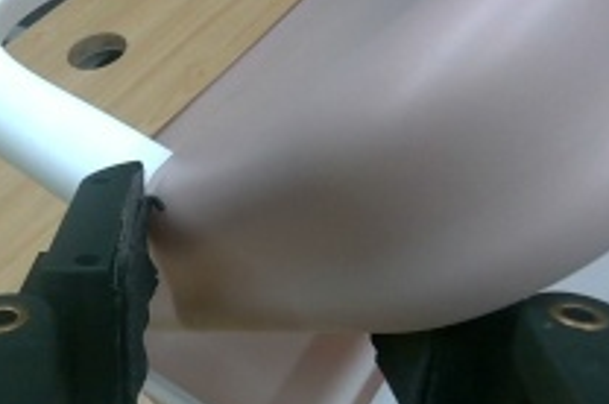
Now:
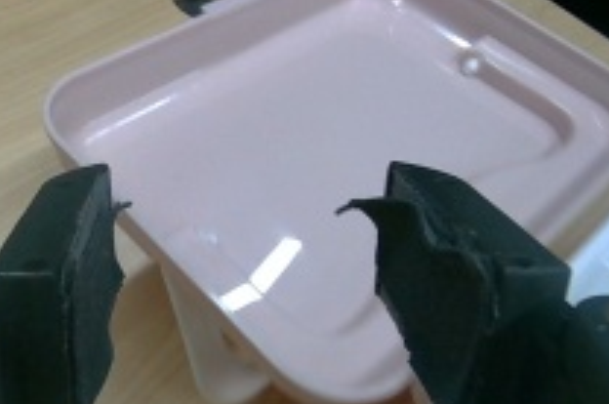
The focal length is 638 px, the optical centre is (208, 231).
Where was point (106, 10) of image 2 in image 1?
hidden
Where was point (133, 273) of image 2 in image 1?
hidden
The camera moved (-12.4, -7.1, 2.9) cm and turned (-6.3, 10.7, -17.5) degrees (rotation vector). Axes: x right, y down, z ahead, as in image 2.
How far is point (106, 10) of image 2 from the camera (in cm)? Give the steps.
In image 1: hidden, so can't triangulate
Depth by eye ≈ 41.9 cm
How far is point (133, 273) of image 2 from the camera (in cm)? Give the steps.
In image 1: hidden, so can't triangulate
Depth by eye ≈ 31.8 cm
